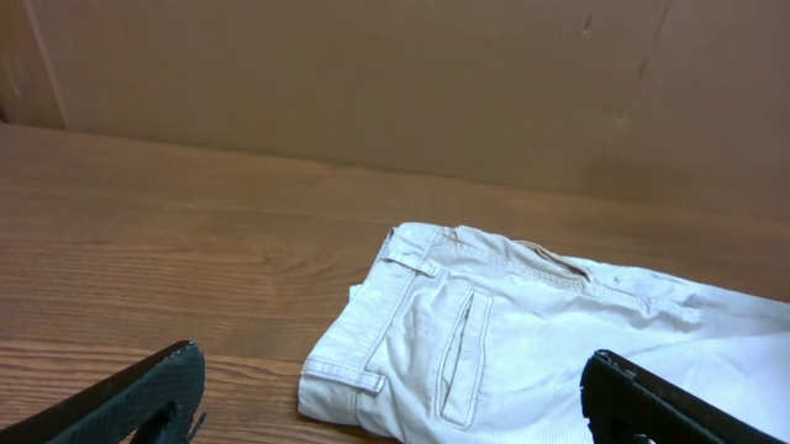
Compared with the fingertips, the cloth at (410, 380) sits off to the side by 9 mm to the right.
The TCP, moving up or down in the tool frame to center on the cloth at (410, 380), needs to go 138 mm down.
